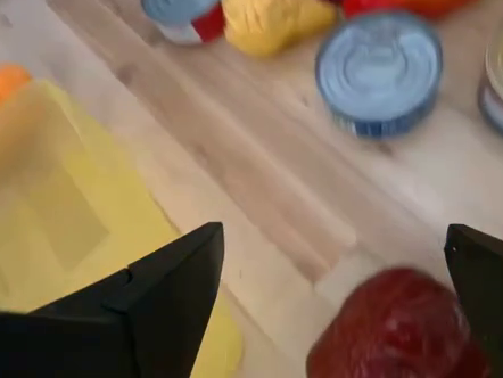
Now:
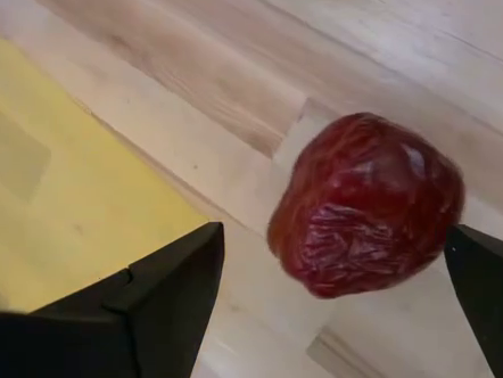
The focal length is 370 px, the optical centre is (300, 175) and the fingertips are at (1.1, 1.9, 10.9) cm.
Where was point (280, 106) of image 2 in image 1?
[332, 242]
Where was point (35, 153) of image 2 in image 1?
[95, 231]
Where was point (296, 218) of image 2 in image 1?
[346, 351]
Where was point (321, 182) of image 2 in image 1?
[377, 324]
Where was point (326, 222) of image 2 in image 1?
[376, 362]
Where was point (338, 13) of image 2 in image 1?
[395, 176]
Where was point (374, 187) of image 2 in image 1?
[425, 338]
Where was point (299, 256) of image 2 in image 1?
out of view
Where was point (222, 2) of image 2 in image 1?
[299, 145]
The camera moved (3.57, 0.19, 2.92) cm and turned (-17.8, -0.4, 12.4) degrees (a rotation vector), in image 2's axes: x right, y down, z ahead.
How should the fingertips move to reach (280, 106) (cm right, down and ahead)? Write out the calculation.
Same point in image 1: (332, 242)
Lens distortion: small
Corrected for the turn = (332, 242) rotated by (17.8, 0.4, -12.4) degrees = (336, 118)
Parallax in x = 336 - 280 = 56 px
Pixels from centre = 336 - 300 = 36 px
Depth = (focal length * move right - pixels from centre * move ahead) / parallax = (370 * 3.57 - 36 * 2.92) / 56 = (1320.9 - 105.12) / 56 = 1215.78 / 56 = 21.7 cm
Right of the camera = (x - centre x) * depth / focal length = (280 - 300) * 21.7 / 370 = -1.2 cm
Down from the camera = (y - centre y) * depth / focal length = (106 - 175) * 21.7 / 370 = -4.0 cm
Offset = (right, down, depth) - fingertips = (-1.2, -4.0, 21.7) - (1.1, 1.9, 10.9) = (-2.3, -5.9, 10.8) cm
Between the fingers? no
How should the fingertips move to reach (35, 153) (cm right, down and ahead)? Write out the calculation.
Same point in image 1: (95, 231)
Lens distortion: small
Corrected for the turn = (95, 231) rotated by (17.8, 0.4, -12.4) degrees = (106, 158)
Parallax in x = 106 - 35 = 71 px
Pixels from centre = 106 - 300 = -194 px
Depth = (focal length * move right - pixels from centre * move ahead) / parallax = (370 * 3.57 - (-194) * 2.92) / 71 = (1320.9 - (-566.48)) / 71 = 1887.38 / 71 = 26.6 cm
Right of the camera ≈ -19.3 cm
Down from the camera ≈ -1.6 cm
Offset = (right, down, depth) - fingertips = (-19.3, -1.6, 26.6) - (1.1, 1.9, 10.9) = (-20.4, -3.5, 15.7) cm
Between the fingers? no
